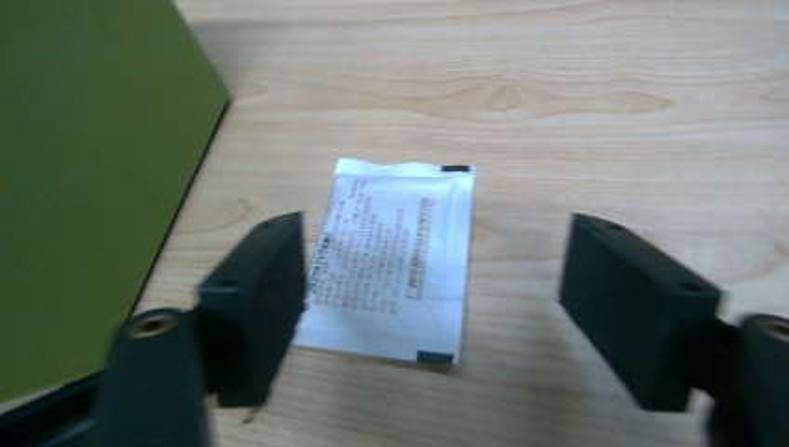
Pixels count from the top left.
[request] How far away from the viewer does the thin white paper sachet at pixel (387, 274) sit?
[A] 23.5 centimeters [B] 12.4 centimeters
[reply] B
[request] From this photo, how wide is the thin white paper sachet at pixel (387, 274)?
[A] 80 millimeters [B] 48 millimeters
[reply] B
